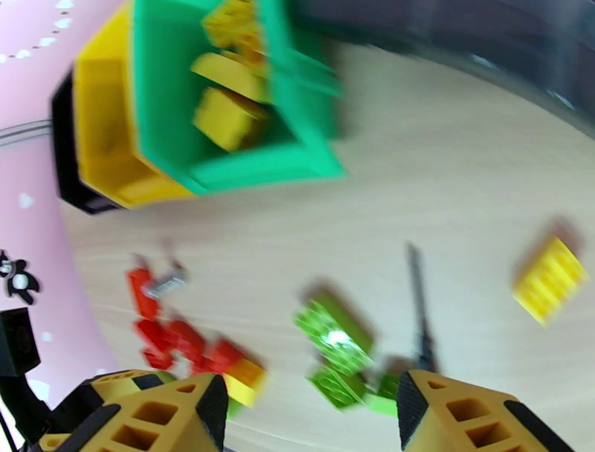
From the camera's view, a person staring at the lone yellow brick at [552, 281] hears 'look at the thin screwdriver at [419, 298]'. Which way do they turn, left or right?
left
In a selfie-style mirrored version of this photo, is the black bin at [68, 167] on the right side?
yes
Suppose the yellow bin at [111, 149] gets flicked horizontally so it leaves the picture as soon as possible. Does it go right or left?
left
